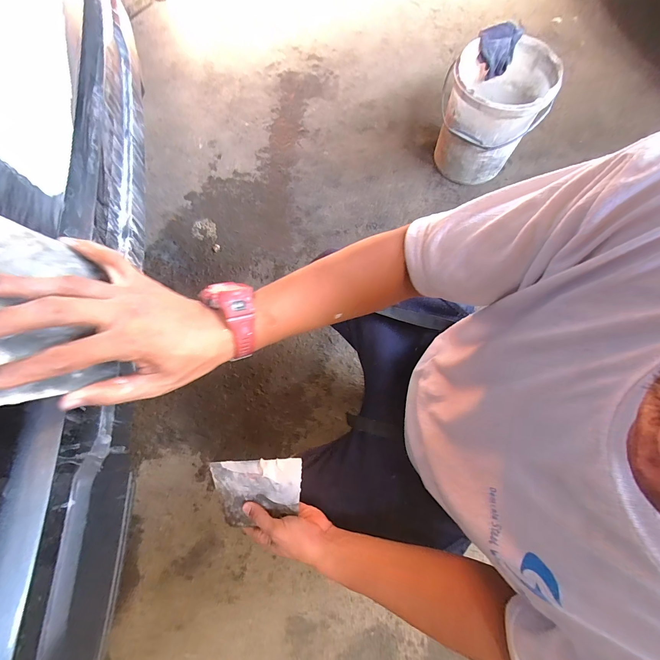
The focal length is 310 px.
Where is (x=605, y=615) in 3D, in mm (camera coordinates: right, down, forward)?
(178, 184, 198)

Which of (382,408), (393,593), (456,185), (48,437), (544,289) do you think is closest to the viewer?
(544,289)

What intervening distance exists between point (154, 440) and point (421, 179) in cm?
123.8

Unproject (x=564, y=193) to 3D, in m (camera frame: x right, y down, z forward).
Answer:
(0.176, -0.103, 0.230)

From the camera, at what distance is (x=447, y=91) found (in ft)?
3.657

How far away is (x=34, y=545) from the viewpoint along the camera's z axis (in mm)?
298

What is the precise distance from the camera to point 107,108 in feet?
1.634

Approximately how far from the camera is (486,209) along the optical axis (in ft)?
0.944

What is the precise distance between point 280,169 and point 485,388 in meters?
1.139

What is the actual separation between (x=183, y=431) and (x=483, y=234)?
0.918 m

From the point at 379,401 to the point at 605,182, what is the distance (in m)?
0.468

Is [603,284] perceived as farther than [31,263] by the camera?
No

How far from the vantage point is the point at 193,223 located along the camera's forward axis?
1.103m

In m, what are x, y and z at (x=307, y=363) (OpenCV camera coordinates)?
(-0.069, 0.103, 0.941)

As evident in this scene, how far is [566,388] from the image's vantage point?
0.755 feet

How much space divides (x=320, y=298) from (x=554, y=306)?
21.4cm

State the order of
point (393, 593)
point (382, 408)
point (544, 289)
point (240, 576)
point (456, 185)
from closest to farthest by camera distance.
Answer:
point (544, 289) < point (393, 593) < point (382, 408) < point (240, 576) < point (456, 185)

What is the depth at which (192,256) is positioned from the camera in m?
1.094

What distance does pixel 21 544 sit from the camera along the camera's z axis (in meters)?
0.294

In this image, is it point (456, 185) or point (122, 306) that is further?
point (456, 185)

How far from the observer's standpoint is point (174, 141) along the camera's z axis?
123.1 centimetres

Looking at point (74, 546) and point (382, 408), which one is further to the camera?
point (382, 408)

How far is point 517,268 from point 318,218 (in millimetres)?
943
